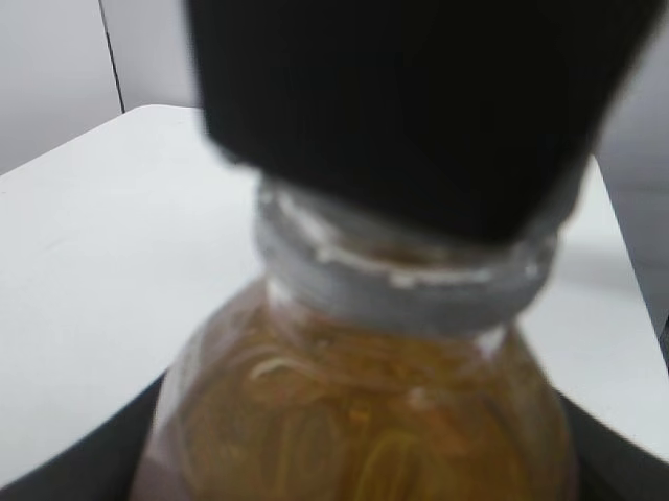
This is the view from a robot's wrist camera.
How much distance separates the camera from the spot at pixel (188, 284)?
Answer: 13.5in
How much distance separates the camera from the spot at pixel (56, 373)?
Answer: 10.8in
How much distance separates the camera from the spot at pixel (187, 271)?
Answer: 14.1in
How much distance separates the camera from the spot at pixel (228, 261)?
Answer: 14.5in
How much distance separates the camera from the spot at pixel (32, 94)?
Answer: 25.0in
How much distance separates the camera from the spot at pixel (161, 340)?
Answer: 11.7in
